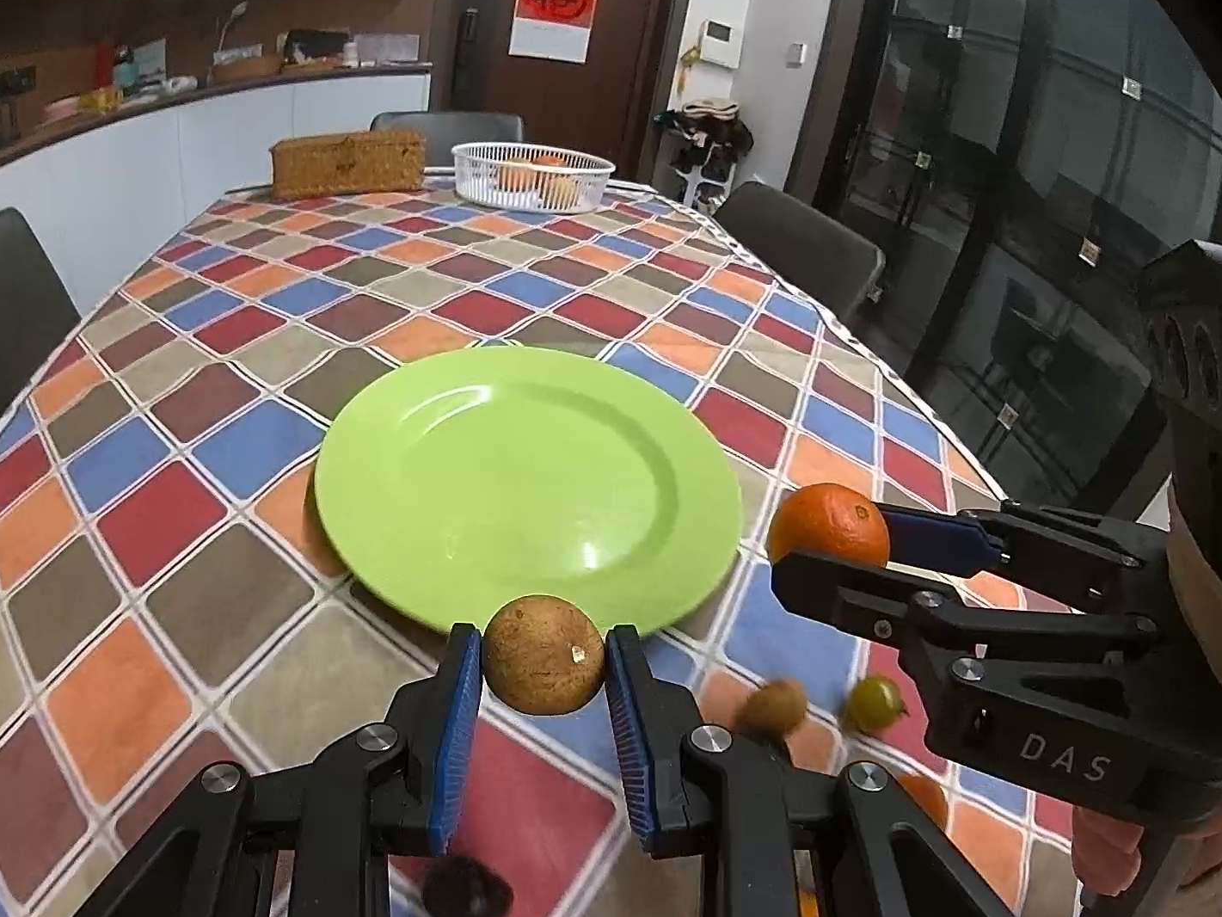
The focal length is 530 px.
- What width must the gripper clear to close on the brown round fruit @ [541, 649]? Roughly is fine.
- About 1 in
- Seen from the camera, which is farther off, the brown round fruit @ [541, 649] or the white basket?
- The white basket
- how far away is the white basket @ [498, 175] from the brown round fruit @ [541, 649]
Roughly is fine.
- About 30 in
